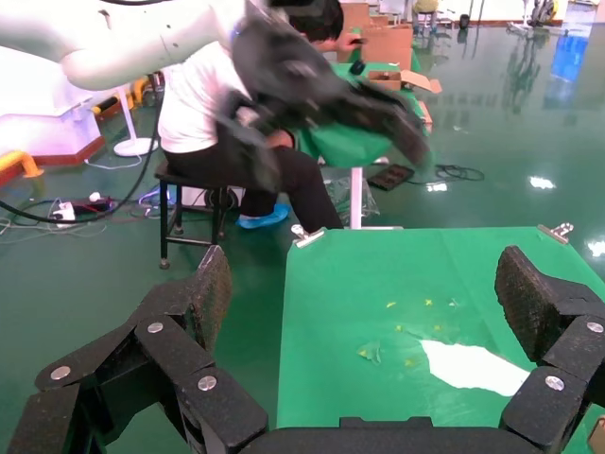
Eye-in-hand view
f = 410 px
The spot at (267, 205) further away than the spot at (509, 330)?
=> Yes.
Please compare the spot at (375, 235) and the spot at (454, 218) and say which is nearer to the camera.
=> spot at (375, 235)
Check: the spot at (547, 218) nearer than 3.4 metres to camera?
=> Yes.
